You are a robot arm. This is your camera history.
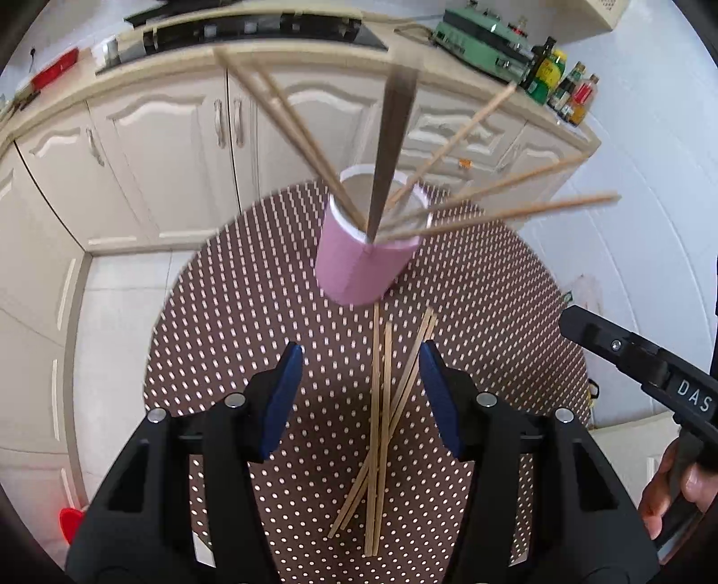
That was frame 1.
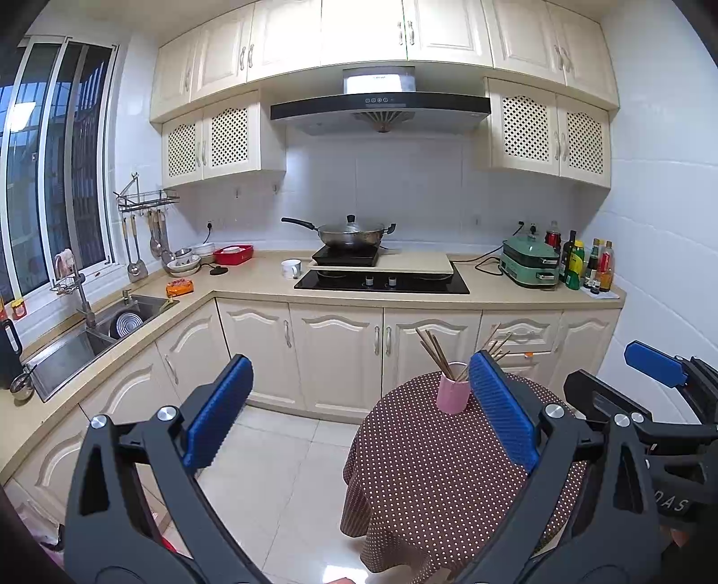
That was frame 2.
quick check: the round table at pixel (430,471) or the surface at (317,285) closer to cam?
round table at pixel (430,471)
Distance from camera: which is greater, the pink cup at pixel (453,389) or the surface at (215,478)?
surface at (215,478)
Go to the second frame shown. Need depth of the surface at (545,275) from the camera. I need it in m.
1.021
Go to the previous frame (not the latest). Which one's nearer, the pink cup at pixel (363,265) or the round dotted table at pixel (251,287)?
pink cup
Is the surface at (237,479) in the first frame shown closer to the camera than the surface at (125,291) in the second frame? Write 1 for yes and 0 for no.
1
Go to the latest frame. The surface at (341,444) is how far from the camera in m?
1.202
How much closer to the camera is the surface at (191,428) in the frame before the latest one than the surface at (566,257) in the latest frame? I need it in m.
1.034
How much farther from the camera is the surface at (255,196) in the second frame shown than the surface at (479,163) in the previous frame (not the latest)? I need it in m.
0.796
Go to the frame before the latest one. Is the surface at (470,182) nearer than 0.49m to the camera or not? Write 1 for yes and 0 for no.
0
